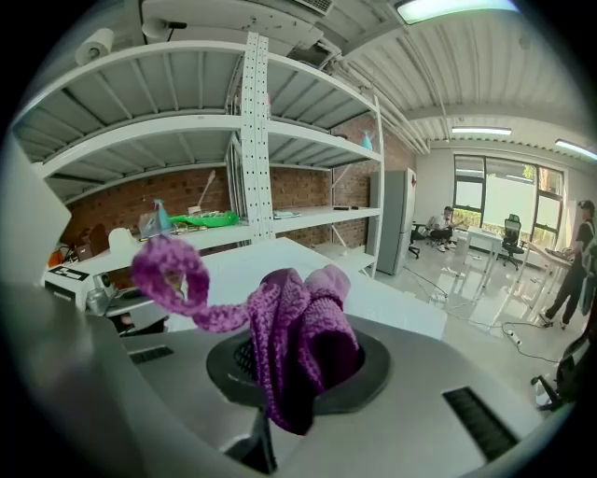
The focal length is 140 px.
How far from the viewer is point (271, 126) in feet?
1.555

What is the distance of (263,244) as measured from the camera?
0.419 meters

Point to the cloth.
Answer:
[303, 337]

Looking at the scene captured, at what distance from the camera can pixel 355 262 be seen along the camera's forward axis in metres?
1.109

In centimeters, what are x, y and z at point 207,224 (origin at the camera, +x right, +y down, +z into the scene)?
(-37.4, -6.5, 50.5)

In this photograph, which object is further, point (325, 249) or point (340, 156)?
point (325, 249)

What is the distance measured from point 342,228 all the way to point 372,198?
63.5cm

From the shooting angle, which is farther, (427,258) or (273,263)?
(427,258)

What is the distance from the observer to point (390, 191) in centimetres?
165.5

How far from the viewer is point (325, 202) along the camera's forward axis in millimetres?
1584

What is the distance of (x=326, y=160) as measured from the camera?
1.100 m

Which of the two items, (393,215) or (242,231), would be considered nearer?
(242,231)

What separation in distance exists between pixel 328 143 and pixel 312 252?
2.044 ft

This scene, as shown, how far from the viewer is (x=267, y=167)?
20.24 inches

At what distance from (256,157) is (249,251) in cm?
36.4

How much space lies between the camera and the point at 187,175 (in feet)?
2.649

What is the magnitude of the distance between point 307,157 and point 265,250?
0.948 m

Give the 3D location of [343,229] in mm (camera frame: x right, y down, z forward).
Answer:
(595, -157, 1887)
